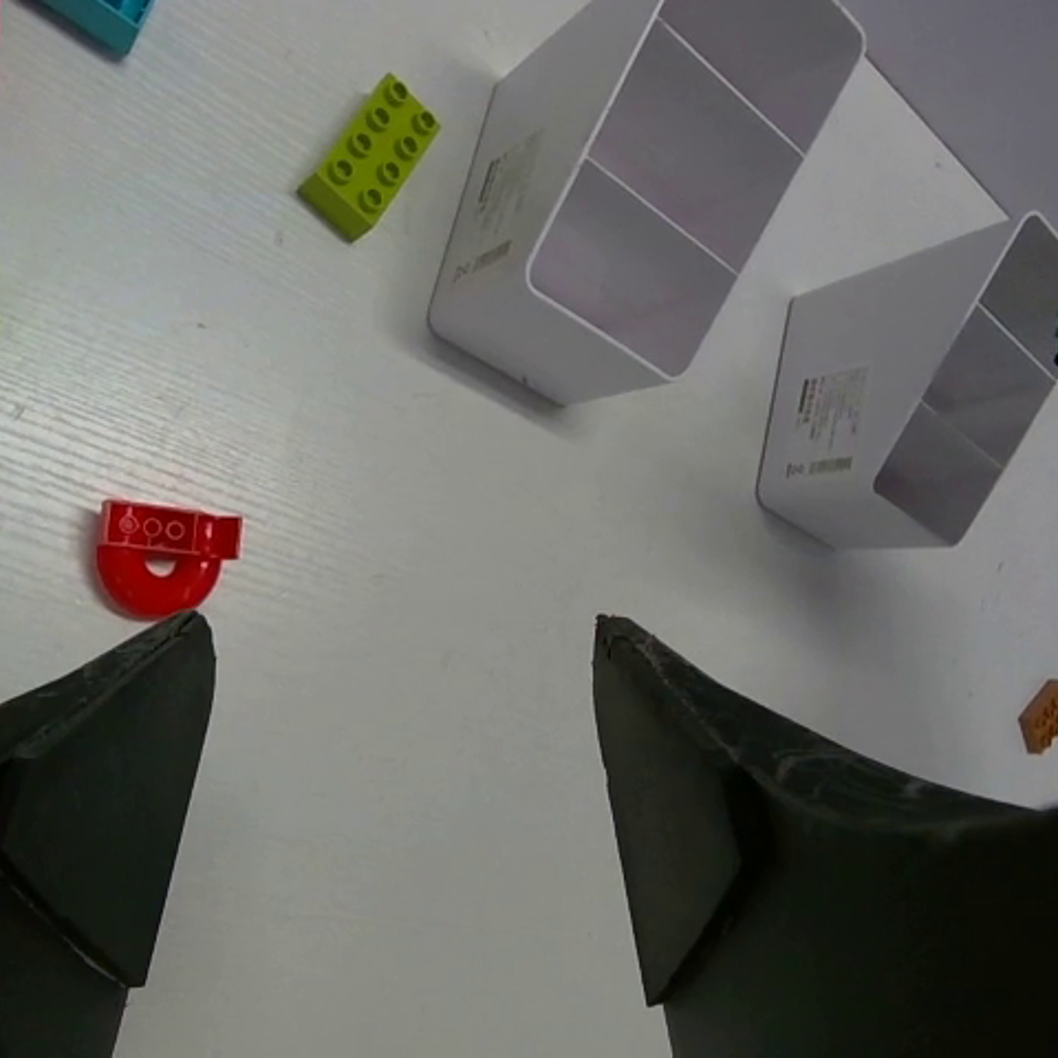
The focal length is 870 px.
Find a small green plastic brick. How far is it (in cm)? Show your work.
Position in the image: (351, 188)
Endpoints: (342, 135), (403, 182)
Size in pixels = sqrt((403 - 342)^2 + (182 - 135)^2) = 77 px
Real size: about 3.1 cm
Distance = focal length * real size / size in pixels = 870 * 3.1 / 77 = 35.0 cm
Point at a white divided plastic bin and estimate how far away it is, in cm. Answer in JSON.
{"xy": [640, 148], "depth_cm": 37.6}
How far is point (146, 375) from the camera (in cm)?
32.0
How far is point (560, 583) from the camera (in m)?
0.422
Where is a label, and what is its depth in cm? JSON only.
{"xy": [832, 397], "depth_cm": 48.5}
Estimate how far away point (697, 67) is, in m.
0.328
